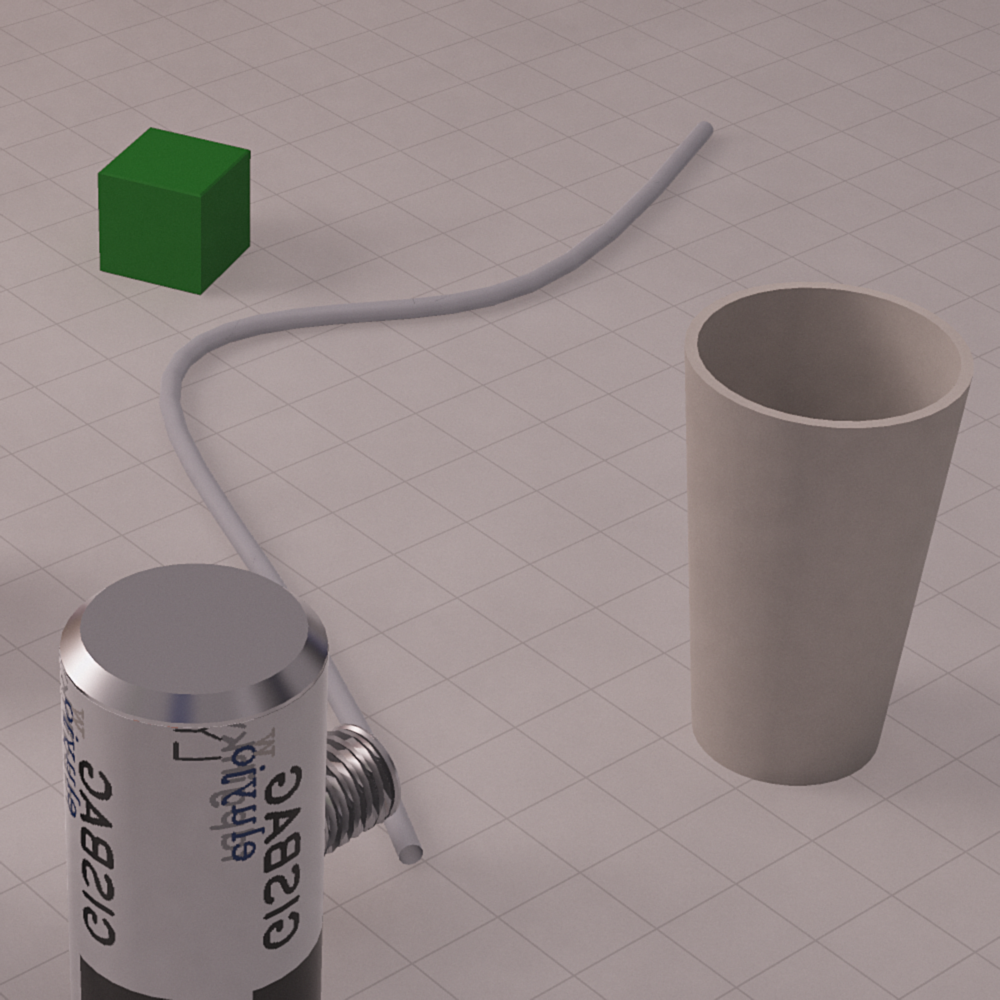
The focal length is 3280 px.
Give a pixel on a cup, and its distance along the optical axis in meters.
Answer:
(810, 515), 0.781 meters

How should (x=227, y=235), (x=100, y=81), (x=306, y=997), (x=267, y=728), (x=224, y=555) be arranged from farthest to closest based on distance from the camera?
(x=100, y=81)
(x=227, y=235)
(x=224, y=555)
(x=306, y=997)
(x=267, y=728)

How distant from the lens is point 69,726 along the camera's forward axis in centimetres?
64.7

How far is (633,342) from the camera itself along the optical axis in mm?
1020

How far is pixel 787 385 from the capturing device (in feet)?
2.729

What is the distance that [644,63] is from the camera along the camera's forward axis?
1.190 m

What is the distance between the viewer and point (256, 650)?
643 mm

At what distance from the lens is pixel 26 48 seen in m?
1.177

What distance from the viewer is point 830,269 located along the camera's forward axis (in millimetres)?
1065

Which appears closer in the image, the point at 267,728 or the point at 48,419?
the point at 267,728

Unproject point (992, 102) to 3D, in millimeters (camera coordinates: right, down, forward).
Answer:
(176, -142, 1176)

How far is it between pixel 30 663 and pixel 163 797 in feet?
0.762

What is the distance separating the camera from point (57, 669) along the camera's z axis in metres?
0.862

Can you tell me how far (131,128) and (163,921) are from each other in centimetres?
52.0

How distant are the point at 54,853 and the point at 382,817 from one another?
81 millimetres

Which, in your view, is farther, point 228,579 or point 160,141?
point 160,141

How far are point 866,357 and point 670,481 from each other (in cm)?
13.8

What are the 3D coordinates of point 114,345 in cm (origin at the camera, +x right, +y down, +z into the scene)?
(-11.8, -4.7, 100.4)
